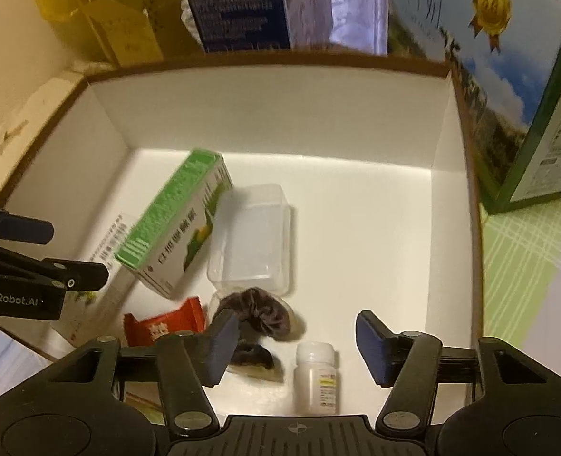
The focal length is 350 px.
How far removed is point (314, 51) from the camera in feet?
0.778

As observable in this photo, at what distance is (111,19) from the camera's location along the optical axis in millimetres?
868

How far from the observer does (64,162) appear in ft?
0.954

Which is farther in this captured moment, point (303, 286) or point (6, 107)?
point (6, 107)

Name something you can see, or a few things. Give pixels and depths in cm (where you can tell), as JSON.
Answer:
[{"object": "scrunchie", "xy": [260, 313], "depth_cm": 22.7}, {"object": "ointment carton", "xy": [111, 281]}, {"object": "checked worktop", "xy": [550, 275], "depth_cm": 22.9}, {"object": "white bottle", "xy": [315, 378], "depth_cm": 21.1}]

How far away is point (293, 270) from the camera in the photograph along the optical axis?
0.276m

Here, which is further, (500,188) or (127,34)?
(127,34)

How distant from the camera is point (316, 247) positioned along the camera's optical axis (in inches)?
11.12

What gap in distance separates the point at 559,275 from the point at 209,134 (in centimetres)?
34.1

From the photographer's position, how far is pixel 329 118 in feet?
0.925

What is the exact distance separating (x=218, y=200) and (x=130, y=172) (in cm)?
14.0

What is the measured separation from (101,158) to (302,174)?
21.0 cm

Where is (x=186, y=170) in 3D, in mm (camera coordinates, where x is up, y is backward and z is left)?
(45, -273, 74)

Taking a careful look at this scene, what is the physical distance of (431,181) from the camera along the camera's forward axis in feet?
0.954

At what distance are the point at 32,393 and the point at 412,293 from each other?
0.245 metres

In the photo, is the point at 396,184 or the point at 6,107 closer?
the point at 396,184

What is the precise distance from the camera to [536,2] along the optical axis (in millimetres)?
133

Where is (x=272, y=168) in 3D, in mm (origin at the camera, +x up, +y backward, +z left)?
(56, -331, 8)
